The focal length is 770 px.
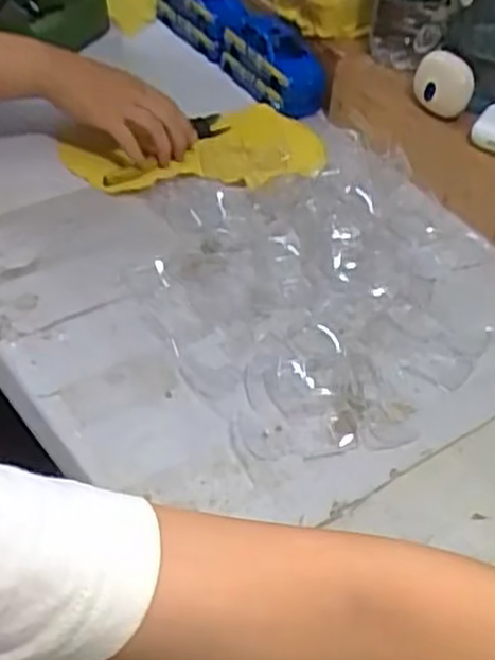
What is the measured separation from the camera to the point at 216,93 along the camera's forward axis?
34.77 inches

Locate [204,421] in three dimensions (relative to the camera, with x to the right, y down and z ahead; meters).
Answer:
(-0.030, 0.064, 0.530)

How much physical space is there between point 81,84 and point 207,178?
12.7 centimetres

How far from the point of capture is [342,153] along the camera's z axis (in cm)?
78.4

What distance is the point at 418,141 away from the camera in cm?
74.5

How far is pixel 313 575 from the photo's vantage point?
25.2 centimetres

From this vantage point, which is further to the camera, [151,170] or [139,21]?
[139,21]

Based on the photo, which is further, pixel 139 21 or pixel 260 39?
pixel 139 21

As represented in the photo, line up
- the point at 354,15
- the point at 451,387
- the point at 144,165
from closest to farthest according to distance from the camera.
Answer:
the point at 451,387, the point at 144,165, the point at 354,15

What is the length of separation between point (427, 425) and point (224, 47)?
513 mm

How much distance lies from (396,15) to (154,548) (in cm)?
67.3

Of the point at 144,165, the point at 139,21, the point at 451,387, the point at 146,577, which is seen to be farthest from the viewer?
the point at 139,21

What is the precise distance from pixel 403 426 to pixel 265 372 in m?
0.108

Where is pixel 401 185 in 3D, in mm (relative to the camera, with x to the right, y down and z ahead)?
(141, -127, 729)

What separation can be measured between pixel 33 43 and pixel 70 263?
7.58 inches

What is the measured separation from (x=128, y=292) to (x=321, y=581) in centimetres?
40.0

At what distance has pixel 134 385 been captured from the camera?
0.548 metres

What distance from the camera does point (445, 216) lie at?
0.713m

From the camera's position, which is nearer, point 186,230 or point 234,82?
point 186,230

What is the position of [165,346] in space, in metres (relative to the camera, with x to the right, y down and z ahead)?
(-0.059, 0.015, 0.574)

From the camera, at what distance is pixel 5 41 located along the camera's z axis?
2.255 ft

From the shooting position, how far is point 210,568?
0.242 metres

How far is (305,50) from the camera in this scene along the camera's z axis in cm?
81.4
